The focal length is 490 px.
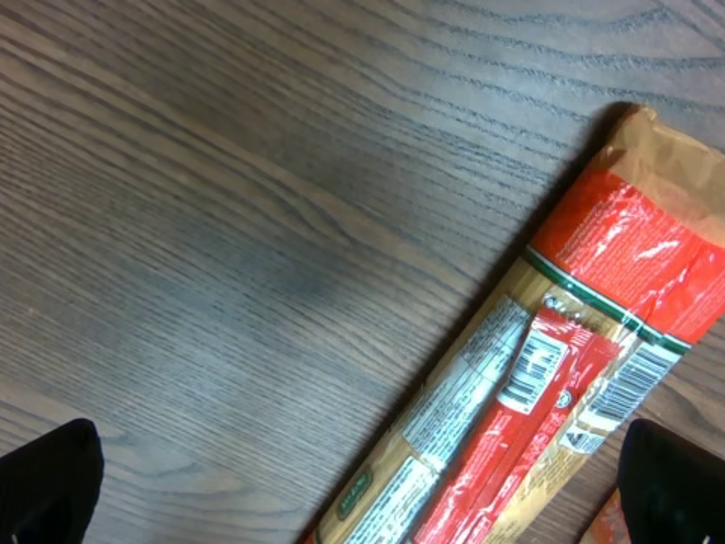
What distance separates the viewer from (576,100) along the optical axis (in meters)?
0.195

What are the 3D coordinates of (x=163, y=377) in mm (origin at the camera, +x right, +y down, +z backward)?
(-98, 52, -239)

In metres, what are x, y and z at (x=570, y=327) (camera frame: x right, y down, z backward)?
(0.079, 0.021, -0.189)

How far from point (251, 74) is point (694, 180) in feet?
0.569

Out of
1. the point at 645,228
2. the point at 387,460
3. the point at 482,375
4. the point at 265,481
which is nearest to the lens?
the point at 645,228

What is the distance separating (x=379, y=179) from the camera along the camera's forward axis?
0.206m

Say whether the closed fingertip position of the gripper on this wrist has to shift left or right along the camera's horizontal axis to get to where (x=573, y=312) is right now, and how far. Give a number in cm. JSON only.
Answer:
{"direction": "right", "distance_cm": 8.3}

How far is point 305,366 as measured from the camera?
23.6 centimetres

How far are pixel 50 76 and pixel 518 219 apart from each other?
20.0 centimetres

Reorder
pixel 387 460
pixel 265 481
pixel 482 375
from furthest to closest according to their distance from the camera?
pixel 265 481 → pixel 387 460 → pixel 482 375

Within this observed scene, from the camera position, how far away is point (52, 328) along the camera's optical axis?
0.753 ft

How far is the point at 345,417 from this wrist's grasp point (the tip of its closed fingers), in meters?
0.156

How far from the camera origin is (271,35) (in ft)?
0.612

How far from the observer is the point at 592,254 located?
0.599ft

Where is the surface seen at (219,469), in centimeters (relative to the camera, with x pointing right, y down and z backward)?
(-7.6, 10.5, -25.8)

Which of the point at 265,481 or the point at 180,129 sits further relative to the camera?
the point at 265,481

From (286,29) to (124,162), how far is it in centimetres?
8.6

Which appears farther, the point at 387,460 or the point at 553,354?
the point at 387,460

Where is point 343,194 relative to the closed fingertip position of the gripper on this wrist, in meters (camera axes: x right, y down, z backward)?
(-0.005, -0.067, -0.112)

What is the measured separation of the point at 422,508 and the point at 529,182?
15.1 centimetres

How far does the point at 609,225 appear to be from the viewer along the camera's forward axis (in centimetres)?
18.0

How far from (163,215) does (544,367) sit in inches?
6.66

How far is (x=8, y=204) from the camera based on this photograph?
0.208 meters

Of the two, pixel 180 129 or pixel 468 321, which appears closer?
pixel 180 129

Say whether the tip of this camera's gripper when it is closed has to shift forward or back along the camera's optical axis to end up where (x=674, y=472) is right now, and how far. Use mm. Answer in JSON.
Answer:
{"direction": "back", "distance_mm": 19}

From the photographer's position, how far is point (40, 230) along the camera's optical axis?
0.212m

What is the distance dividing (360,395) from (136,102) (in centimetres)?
16.4
